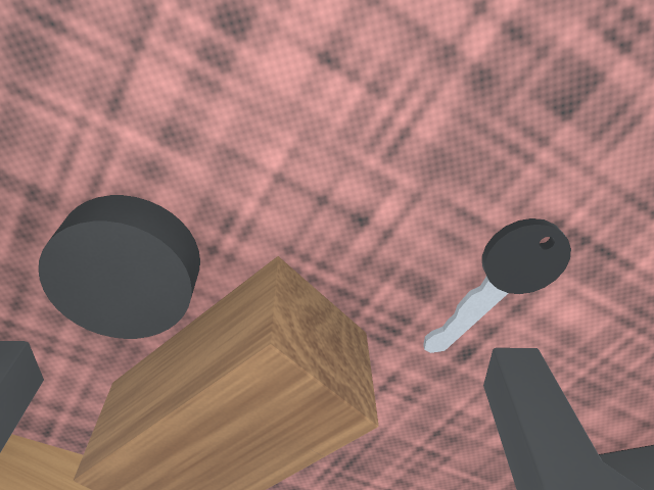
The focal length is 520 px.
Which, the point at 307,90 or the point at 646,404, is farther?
the point at 646,404

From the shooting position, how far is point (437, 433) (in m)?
0.182

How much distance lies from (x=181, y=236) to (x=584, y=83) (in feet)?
0.326

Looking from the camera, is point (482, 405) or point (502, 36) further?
point (482, 405)

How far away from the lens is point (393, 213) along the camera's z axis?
0.133m

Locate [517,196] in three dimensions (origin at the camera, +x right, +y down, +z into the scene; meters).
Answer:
(0.048, -0.012, 0.131)

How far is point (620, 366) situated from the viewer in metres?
0.166

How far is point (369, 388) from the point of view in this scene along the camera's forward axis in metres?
0.135

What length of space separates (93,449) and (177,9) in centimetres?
11.2

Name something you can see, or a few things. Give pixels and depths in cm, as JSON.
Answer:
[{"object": "key", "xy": [507, 274], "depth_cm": 14.1}, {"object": "cap", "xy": [121, 267], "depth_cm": 12.4}, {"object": "block", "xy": [237, 394], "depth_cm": 11.9}]

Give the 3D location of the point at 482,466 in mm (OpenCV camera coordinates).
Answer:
(58, 82, 194)

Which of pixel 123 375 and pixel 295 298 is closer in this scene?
pixel 295 298

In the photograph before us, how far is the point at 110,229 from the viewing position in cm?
11.8

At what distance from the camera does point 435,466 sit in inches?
7.59

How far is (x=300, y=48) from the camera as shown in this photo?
4.33 inches

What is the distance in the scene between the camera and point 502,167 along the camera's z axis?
4.98 inches

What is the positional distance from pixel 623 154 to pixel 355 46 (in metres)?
0.070

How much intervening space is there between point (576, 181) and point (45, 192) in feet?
0.426
